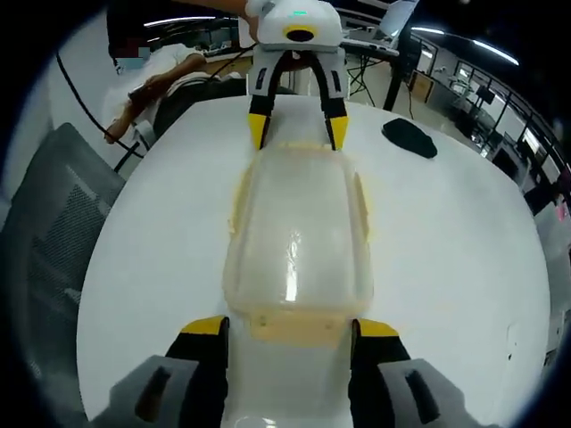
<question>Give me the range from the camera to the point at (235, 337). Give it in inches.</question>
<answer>4.5 in.</answer>
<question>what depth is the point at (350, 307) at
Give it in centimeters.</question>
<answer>Looks like 12.6 cm.</answer>
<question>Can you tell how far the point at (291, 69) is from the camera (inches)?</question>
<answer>It's roughly 6.6 in from the lens.</answer>
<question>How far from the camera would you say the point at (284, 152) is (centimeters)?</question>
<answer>I'd estimate 21.1 cm.</answer>
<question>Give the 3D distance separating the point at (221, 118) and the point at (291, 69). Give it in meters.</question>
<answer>Looks like 0.153 m.</answer>
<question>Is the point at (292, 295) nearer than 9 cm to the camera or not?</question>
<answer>no</answer>
